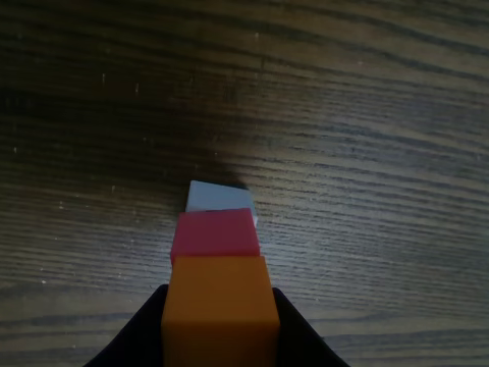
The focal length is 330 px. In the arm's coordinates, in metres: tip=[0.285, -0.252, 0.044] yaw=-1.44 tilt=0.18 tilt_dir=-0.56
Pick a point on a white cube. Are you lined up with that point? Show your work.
White cube: at (220, 197)
Going straight down, the gripper lands at: (209, 224)
Error right in the image: about 0.004 m
Error up in the image: about 0.016 m
Image right, in the arm's axes = (cos(yaw), sin(yaw)) = (cos(-1.44), sin(-1.44)) = (0.130, -0.991)
Image up, in the arm's axes = (-sin(yaw), cos(yaw)) = (0.991, 0.130)
Move = error right * image right + error up * image up = 0.004 * (0.130, -0.991) + 0.016 * (0.991, 0.130) = (0.016, -0.002) m
Target = tip + move = (0.285, -0.252) + (0.016, -0.002) = (0.301, -0.254) m
Distance to move = sqrt(0.016^2 + (-0.002)^2) = 0.016 m
Lined up (within 0.02 m)? 0.016 < 0.02, so yes
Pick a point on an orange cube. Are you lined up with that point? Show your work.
Orange cube: at (220, 316)
Going straight down, the gripper lands at: (209, 224)
Error right in the image: about 0.000 m
Error up in the image: about 0.014 m (as if seen from straight overhead; perspective puts the point's pixel below the landing spot)
Image right, in the arm's axes = (cos(yaw), sin(yaw)) = (cos(-1.44), sin(-1.44)) = (0.130, -0.991)
Image up, in the arm's axes = (-sin(yaw), cos(yaw)) = (0.991, 0.130)
Move = error right * image right + error up * image up = 0.000 * (0.130, -0.991) + 0.014 * (0.991, 0.130) = (0.014, 0.002) m
Target = tip + move = (0.285, -0.252) + (0.014, 0.002) = (0.299, -0.250) m
Distance to move = sqrt(0.014^2 + 0.002^2) = 0.014 m
Lined up (within 0.02 m)? 0.014 < 0.02, so yes
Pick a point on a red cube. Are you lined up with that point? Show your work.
Red cube: at (214, 234)
Going straight down, the gripper lands at: (209, 224)
Error right in the image: about 0.000 m
Error up in the image: about 0.017 m (as if seen from straight overhead; perspective puts the point's pixel below the landing spot)
Image right, in the arm's axes = (cos(yaw), sin(yaw)) = (cos(-1.44), sin(-1.44)) = (0.130, -0.991)
Image up, in the arm's axes = (-sin(yaw), cos(yaw)) = (0.991, 0.130)
Move = error right * image right + error up * image up = 0.000 * (0.130, -0.991) + 0.017 * (0.991, 0.130) = (0.017, 0.002) m
Target = tip + move = (0.285, -0.252) + (0.017, 0.002) = (0.302, -0.250) m
Distance to move = sqrt(0.017^2 + 0.002^2) = 0.017 m
Lined up (within 0.02 m)? 0.017 < 0.02, so yes
